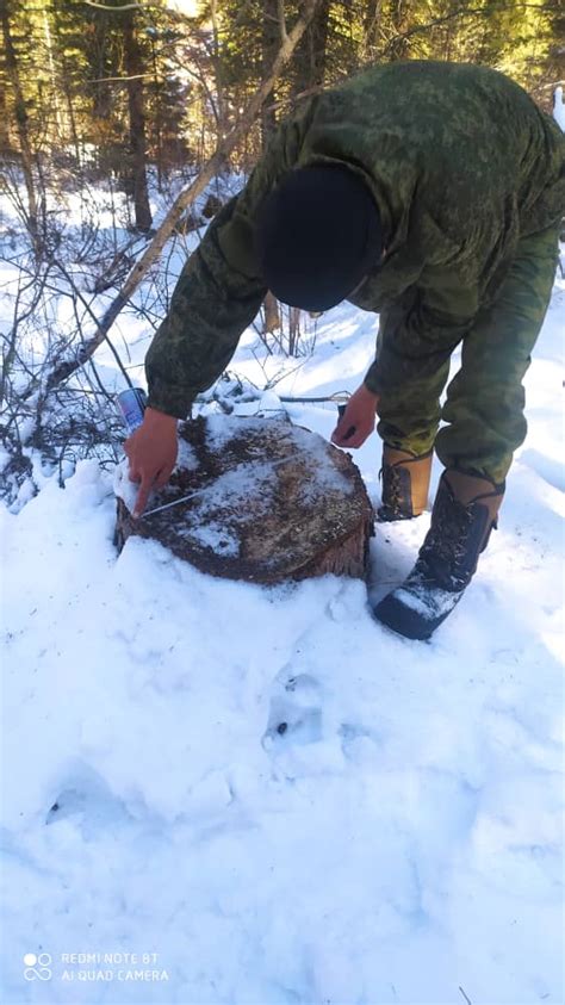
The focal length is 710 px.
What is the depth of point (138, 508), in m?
1.362
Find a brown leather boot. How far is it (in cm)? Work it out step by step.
Position in the image: (445, 556)
Opposite edges: (403, 634), (484, 478)
Span in pixels = √((484 - 403)² + (634 - 478)²) = 176 px
Actual span ≈ 34.2 cm
Distance from the camera = focal length · actual span / span in pixels = 710 · 34.2 / 176 = 138.0 cm
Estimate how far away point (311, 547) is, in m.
1.330
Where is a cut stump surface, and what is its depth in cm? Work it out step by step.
Position in the image: (256, 503)
Opposite edges: (116, 487), (371, 515)
Span in pixels = √((371 - 116)² + (515 - 487)²) = 257 px
Actual span ≈ 51.2 cm
Distance from the camera = focal length · actual span / span in pixels = 710 · 51.2 / 257 = 141.4 cm
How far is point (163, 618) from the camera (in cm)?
128.2
